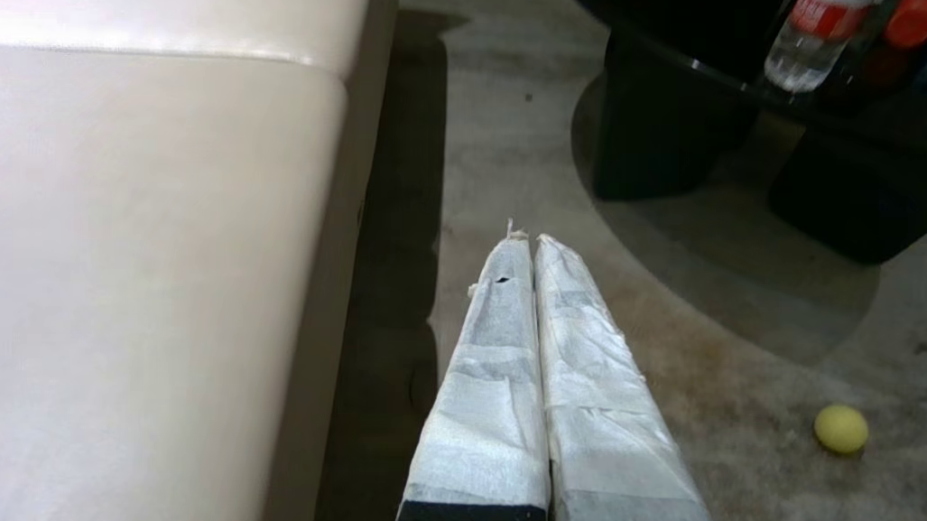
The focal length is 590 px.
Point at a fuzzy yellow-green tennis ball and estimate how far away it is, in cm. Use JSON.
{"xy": [841, 426], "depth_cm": 82.5}
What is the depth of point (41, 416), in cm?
32.7
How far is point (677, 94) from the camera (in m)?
0.939
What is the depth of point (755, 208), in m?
1.185
